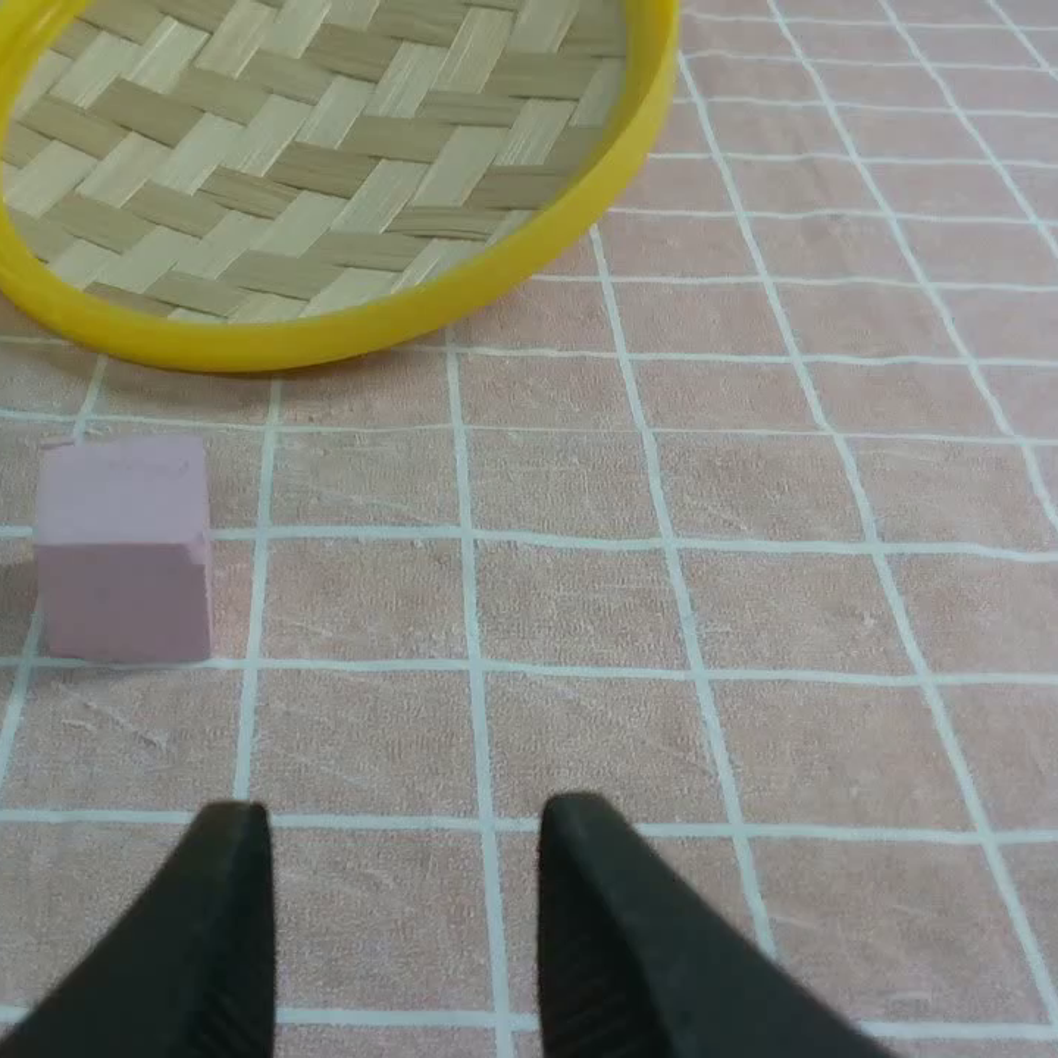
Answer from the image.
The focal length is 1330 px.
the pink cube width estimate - 3.4 cm
